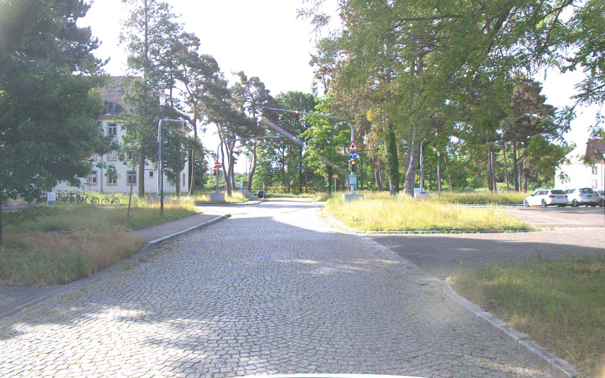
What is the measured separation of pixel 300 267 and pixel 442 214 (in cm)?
1195

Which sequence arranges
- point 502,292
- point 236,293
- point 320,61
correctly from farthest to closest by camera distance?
point 320,61
point 236,293
point 502,292

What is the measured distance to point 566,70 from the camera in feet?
15.6

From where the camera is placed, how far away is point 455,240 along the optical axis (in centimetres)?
1480

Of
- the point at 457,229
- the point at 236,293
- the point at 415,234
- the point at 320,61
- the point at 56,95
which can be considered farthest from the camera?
the point at 457,229

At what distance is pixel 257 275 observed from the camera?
881cm

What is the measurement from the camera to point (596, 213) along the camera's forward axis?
26241 mm

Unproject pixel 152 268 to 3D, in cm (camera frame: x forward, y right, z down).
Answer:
(1028, -313, 159)

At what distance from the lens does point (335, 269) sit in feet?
31.7

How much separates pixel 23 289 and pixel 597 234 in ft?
53.6

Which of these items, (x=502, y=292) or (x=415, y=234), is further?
(x=415, y=234)

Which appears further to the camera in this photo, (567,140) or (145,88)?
(145,88)

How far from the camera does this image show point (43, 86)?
40.8ft

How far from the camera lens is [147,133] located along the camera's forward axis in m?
50.3

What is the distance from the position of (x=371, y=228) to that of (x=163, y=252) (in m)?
8.87

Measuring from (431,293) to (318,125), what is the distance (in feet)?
200

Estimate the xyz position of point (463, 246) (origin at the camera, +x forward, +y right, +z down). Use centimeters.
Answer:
(1338, 411, 153)

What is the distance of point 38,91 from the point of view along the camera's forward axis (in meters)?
12.2

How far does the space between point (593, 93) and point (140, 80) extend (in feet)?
160

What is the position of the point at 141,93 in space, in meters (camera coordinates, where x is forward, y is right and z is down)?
(50.66, -16.57, -8.80)

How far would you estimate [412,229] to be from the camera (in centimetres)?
1871

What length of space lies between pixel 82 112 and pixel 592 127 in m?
11.0

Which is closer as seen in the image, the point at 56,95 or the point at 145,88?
the point at 56,95
